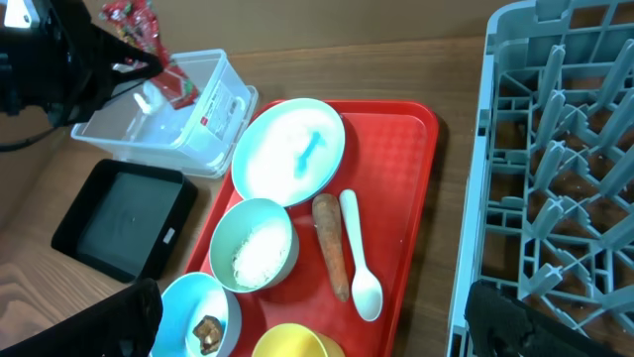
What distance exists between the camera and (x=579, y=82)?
360mm

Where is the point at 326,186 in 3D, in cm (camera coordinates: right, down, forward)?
(1.7, 1.2, 43.9)

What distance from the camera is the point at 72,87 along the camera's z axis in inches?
9.92

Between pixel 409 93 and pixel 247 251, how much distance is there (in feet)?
1.029

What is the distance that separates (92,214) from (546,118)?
2.439ft

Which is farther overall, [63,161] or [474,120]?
[63,161]

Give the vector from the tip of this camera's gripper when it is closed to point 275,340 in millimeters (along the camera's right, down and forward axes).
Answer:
(-35, 118, 205)

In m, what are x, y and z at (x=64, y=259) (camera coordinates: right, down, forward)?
(-0.471, 0.154, 0.603)

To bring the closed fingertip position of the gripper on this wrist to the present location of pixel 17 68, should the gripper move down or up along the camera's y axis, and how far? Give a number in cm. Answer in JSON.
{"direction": "up", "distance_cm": 11.2}

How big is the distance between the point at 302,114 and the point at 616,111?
1.196ft

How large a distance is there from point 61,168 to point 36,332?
38.6cm

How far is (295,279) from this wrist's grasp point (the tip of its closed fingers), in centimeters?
31.7

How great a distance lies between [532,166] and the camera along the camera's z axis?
0.335m

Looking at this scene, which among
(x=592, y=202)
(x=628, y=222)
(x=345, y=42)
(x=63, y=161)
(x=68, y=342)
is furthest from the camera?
(x=63, y=161)

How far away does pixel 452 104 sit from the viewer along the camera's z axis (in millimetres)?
421

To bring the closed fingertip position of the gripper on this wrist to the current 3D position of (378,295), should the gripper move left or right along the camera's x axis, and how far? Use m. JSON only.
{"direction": "right", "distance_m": 0.070}

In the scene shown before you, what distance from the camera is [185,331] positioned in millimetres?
419

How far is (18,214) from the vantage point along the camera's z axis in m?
0.749

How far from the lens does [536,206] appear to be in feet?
1.051

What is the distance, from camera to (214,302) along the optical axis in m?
0.420

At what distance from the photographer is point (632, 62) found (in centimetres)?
28.4

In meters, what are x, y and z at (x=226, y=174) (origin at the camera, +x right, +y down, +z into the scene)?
(-0.138, -0.006, 0.509)

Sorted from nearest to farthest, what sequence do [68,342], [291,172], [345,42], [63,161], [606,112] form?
1. [68,342]
2. [606,112]
3. [291,172]
4. [345,42]
5. [63,161]

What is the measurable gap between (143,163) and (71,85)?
0.354 meters

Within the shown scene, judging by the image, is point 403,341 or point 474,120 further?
point 474,120

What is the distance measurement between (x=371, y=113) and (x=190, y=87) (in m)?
0.247

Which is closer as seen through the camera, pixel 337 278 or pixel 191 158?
pixel 337 278
